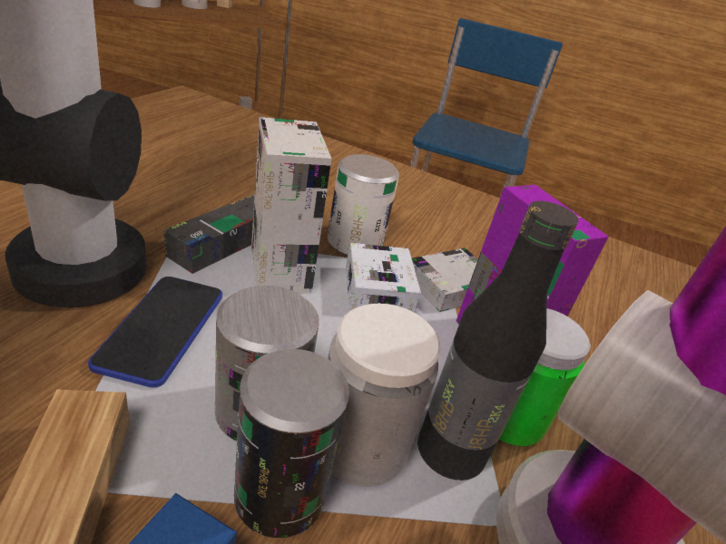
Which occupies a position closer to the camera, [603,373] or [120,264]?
[603,373]

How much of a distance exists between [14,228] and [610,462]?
2.062ft

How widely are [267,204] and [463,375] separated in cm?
25.5

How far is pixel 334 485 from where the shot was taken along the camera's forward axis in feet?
1.32

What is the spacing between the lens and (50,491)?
0.33m

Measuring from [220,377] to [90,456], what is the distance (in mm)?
96

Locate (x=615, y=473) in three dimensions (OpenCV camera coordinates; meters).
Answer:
(0.149, 0.119, 0.311)

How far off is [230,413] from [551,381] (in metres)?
0.25

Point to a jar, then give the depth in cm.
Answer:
(382,389), 34.4 cm

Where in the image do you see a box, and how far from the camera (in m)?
(210,236), 0.583 m

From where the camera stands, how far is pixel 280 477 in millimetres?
318

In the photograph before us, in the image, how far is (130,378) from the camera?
0.44 m

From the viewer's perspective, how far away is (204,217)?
2.009 feet

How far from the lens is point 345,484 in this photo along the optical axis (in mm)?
405

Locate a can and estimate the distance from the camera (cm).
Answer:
(287,440), 29.8 cm

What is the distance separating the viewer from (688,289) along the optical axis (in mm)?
285

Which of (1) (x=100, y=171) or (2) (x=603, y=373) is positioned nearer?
(2) (x=603, y=373)

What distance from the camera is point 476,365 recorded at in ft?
1.18

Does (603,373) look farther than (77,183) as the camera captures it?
No

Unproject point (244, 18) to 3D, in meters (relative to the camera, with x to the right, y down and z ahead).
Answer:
(-0.309, -0.663, 1.380)
